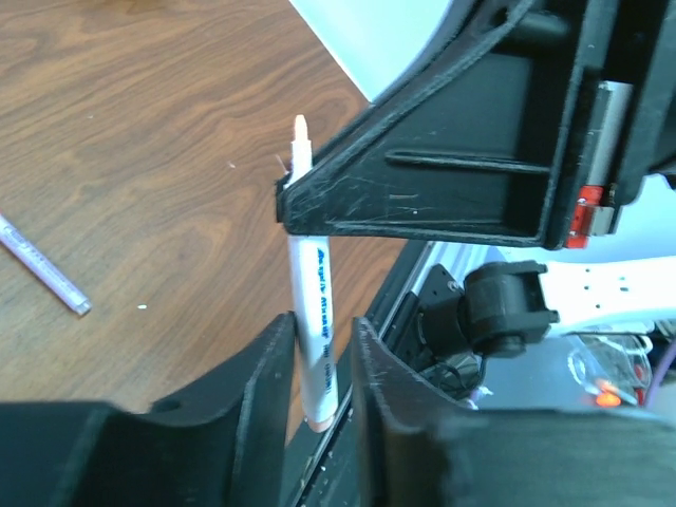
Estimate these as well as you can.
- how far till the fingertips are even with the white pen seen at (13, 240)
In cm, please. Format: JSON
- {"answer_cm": 10.1}
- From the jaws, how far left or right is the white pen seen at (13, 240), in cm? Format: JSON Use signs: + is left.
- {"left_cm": 20.2}
